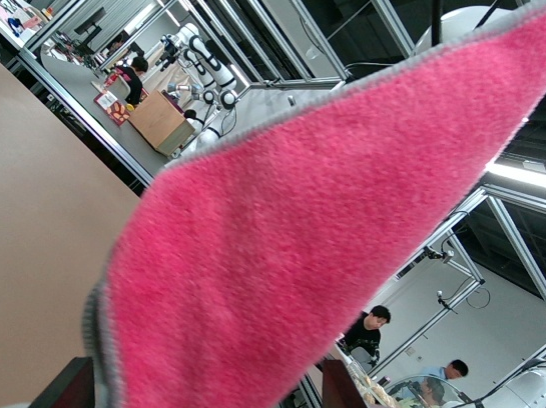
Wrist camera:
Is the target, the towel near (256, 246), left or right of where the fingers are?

Right.

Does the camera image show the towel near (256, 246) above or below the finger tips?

Above.

